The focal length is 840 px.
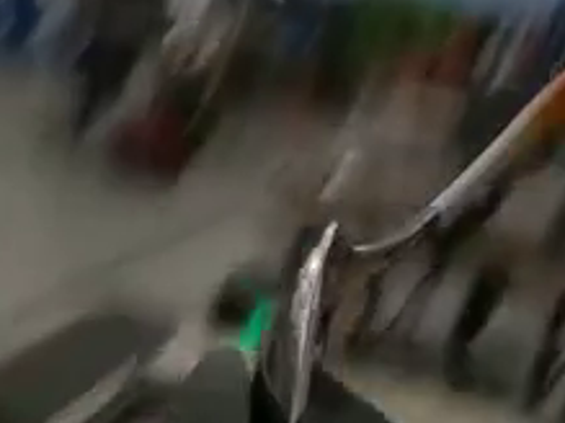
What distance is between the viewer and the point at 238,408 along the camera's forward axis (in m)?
0.085

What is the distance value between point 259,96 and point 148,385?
4.459m

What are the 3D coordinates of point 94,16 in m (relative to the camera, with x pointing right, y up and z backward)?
(-1.133, 1.160, -4.931)

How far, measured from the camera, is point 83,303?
3.141 meters

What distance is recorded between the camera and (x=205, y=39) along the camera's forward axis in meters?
4.974

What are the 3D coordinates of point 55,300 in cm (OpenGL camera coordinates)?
(-87.4, -34.1, -311.6)

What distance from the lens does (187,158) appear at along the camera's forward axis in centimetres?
510.7

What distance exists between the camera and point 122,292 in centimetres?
331.8

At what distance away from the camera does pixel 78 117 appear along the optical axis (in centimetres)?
504.7

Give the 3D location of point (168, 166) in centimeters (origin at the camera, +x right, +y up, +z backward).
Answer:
(-71.2, 27.5, -511.9)

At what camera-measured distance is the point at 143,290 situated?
133.85 inches

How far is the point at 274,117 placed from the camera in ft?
16.642

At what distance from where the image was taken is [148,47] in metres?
4.983

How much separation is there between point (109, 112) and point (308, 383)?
5.110 m

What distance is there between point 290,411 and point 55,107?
5.177 metres
